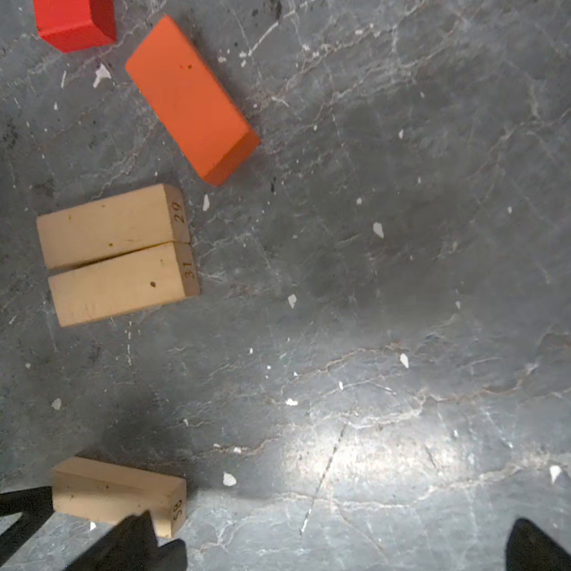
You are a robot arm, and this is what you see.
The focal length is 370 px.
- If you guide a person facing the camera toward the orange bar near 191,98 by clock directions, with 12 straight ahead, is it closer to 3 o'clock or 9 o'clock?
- 3 o'clock
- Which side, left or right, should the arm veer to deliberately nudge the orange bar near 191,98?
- left
